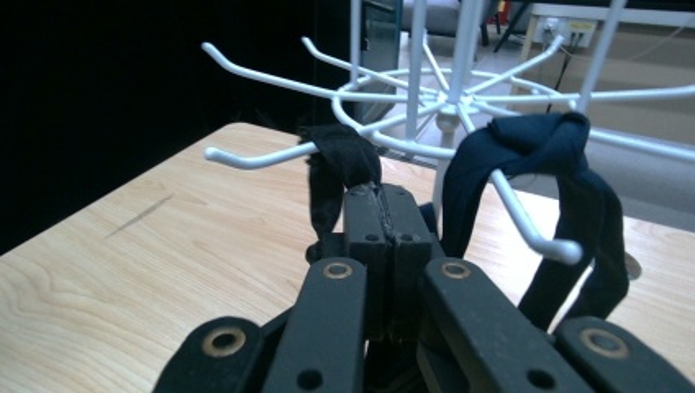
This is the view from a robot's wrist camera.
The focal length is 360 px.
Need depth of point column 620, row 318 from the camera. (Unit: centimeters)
~29.5 cm.
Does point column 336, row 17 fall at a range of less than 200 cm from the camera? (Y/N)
Y.
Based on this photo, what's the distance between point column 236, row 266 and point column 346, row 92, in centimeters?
~24.4 cm.
